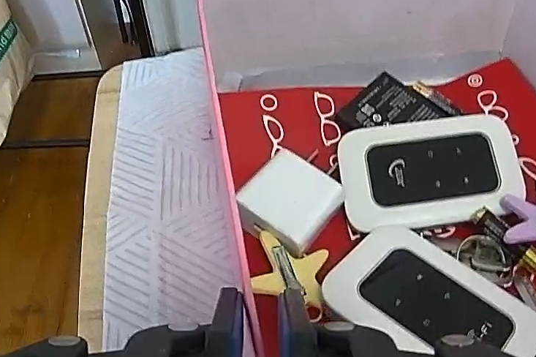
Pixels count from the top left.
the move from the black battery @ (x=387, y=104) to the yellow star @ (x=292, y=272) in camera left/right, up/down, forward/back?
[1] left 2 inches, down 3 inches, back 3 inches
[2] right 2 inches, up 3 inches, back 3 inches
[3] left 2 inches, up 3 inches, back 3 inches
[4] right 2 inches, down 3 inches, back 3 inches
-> 1
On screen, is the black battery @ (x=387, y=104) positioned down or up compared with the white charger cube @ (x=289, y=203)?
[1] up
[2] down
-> 1
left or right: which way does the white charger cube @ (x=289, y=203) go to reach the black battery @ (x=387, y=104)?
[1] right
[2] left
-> 1
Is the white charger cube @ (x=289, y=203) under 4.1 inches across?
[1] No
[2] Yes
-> 2
